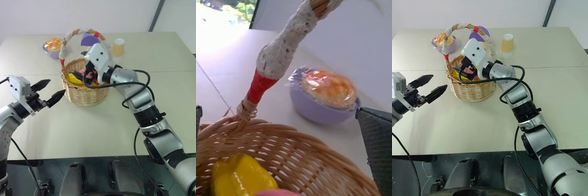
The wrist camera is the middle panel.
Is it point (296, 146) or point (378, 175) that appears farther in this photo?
point (296, 146)

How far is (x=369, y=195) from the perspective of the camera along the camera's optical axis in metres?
0.21

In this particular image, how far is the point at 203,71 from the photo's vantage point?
16.85 inches

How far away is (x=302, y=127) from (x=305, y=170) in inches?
6.38

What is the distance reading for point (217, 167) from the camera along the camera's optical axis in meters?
0.20

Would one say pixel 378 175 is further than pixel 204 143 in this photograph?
No

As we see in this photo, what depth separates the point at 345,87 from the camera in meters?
0.43

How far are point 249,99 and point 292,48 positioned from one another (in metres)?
0.05

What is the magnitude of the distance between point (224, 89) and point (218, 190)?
0.810 ft

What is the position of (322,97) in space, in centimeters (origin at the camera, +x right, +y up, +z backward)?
(4.5, 0.0, -40.2)

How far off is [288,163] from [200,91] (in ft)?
0.70

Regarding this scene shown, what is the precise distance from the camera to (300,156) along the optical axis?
0.24m

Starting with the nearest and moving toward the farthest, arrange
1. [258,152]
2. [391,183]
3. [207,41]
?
1. [391,183]
2. [258,152]
3. [207,41]

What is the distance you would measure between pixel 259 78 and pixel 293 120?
0.25m

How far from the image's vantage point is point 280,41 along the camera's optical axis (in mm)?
152

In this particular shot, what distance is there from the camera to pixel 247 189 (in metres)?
0.18

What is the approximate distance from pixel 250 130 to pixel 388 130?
145 millimetres

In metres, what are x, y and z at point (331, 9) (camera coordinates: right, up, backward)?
(0.020, 0.049, -0.136)

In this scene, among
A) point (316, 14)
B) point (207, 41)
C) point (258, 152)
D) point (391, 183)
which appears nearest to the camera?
point (391, 183)

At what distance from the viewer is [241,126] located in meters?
0.20

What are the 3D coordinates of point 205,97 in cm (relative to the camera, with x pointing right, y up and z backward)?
(-14.2, 0.1, -36.5)

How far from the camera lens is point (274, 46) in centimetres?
15.5

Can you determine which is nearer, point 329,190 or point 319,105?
point 329,190
